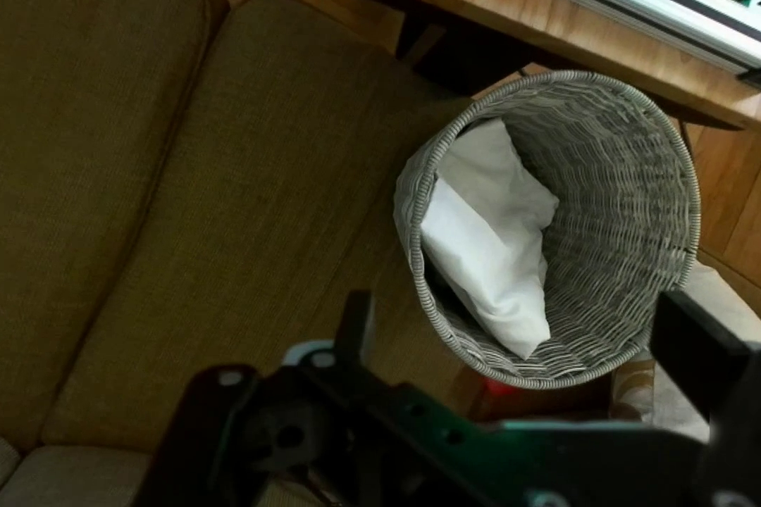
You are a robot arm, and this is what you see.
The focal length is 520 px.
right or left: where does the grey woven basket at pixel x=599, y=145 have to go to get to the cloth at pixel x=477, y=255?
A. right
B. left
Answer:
B. left
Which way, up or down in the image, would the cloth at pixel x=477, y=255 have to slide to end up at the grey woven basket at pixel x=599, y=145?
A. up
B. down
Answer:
A. up
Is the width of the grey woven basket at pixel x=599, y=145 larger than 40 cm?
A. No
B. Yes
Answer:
A. No
